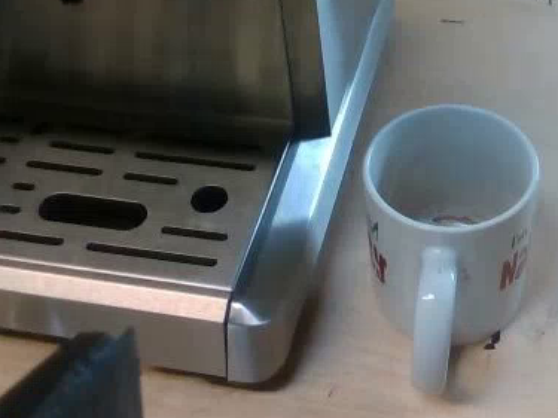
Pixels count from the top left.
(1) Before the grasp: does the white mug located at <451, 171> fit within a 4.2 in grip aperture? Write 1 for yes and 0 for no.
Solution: 1
